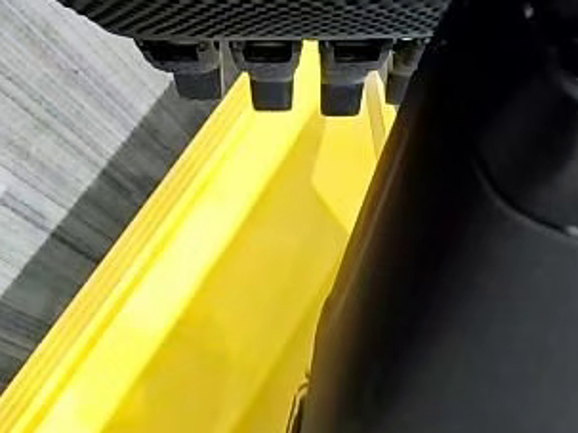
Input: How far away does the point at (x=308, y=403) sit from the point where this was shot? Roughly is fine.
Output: It's about 4 inches away.
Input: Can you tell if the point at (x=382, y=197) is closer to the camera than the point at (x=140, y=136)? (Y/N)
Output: Y
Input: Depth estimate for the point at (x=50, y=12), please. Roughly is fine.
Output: 26 inches.
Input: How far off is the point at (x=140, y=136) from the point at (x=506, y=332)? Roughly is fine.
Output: Around 30 inches, point to point.
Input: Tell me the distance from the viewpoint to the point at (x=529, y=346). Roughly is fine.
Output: Depth: 3 inches.
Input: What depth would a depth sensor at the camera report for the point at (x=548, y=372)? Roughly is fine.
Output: About 3 inches from the camera.
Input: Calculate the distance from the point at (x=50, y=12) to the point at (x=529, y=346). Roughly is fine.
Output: ~28 inches
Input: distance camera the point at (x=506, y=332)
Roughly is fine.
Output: 3 inches from the camera.
